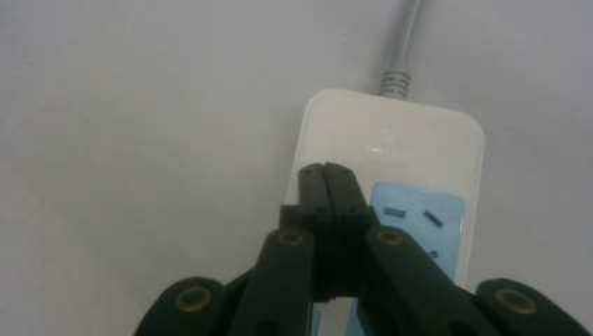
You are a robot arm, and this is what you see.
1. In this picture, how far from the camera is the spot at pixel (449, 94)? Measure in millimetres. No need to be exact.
146
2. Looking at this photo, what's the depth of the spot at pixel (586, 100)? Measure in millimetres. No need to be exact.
143
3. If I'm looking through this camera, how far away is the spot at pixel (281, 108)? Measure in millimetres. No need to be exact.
149
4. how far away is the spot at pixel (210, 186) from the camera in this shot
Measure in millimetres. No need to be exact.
146
